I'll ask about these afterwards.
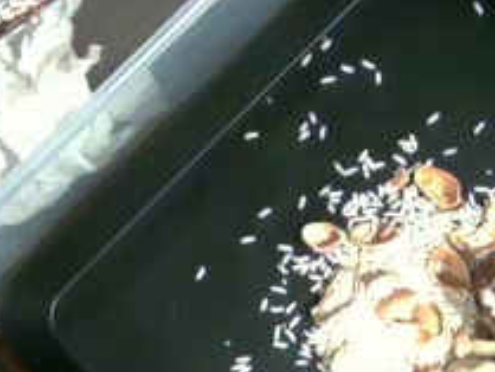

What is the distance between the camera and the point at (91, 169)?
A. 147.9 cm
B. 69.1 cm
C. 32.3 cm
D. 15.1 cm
C
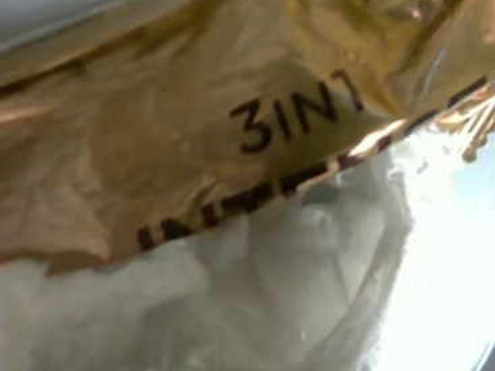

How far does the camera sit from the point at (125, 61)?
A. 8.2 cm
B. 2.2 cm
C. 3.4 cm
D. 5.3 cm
A
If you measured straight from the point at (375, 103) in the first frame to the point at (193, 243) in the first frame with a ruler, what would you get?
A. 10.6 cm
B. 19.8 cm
A
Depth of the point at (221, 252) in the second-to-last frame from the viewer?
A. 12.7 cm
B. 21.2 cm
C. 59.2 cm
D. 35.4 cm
D
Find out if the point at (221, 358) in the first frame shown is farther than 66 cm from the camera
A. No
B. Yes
A
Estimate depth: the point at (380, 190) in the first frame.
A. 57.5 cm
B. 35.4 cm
B
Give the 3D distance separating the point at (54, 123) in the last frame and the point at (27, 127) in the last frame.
0.5 cm
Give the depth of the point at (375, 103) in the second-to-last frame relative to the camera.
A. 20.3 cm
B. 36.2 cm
B
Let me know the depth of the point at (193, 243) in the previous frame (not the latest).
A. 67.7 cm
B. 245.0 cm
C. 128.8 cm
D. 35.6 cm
D
